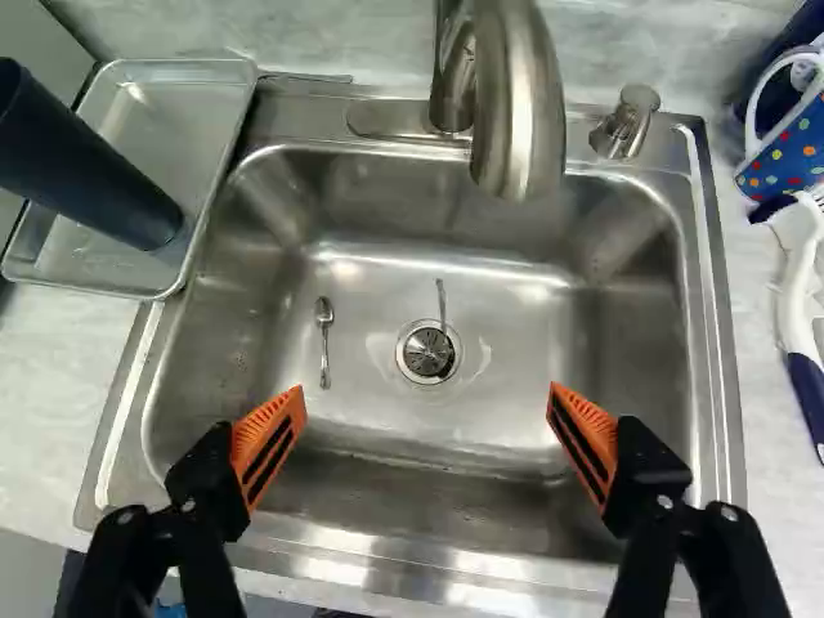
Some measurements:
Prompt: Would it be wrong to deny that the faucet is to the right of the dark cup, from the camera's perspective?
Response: Yes.

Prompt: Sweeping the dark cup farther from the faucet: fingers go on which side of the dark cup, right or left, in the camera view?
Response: Right.

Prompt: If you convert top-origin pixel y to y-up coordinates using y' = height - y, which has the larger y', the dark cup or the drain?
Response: The dark cup.

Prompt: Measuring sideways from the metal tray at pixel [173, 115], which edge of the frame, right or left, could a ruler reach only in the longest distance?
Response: Right.

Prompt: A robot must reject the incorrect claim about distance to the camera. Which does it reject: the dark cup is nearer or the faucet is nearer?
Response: The dark cup is nearer.

